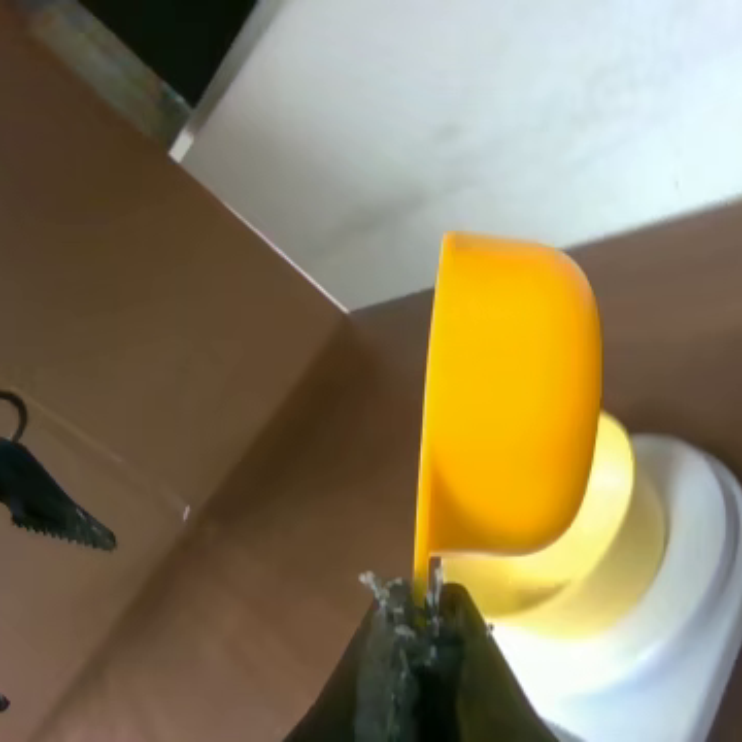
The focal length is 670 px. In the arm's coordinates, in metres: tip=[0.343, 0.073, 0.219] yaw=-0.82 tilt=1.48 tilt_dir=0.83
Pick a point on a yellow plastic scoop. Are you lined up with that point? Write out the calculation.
Yellow plastic scoop: at (514, 326)
Where the gripper would land if lowered straight down: below the picture
Error right in the picture ≈ 0.029 m
Error up in the picture ≈ 0.032 m
Picture right, in the arm's axes = (cos(yaw), sin(yaw)) = (cos(-0.82), sin(-0.82)) = (0.682, -0.731)
Picture up, in the arm's axes = (-sin(yaw), cos(yaw)) = (0.731, 0.682)
Move = error right · picture right + error up · picture up = 0.029 · (0.682, -0.731) + 0.032 · (0.731, 0.682) = (0.043, 0.001) m
New position = tip + move = (0.343, 0.073) + (0.043, 0.001) = (0.386, 0.074) m
Distance to move = √(0.043² + 0.001²) = 0.043 m
Lined up (within 0.02 m)? 0.043 ≥ 0.02, so no
